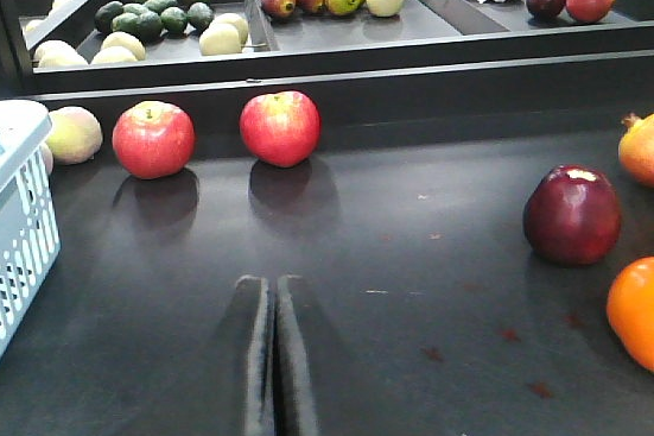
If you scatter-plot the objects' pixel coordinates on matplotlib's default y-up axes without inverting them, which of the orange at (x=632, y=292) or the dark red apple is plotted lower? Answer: the dark red apple
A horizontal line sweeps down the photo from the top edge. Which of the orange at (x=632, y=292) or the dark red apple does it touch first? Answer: the dark red apple
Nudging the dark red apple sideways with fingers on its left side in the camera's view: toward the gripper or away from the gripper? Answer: away from the gripper
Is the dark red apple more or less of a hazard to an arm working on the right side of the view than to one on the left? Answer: more
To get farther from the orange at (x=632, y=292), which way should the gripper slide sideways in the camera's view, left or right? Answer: left
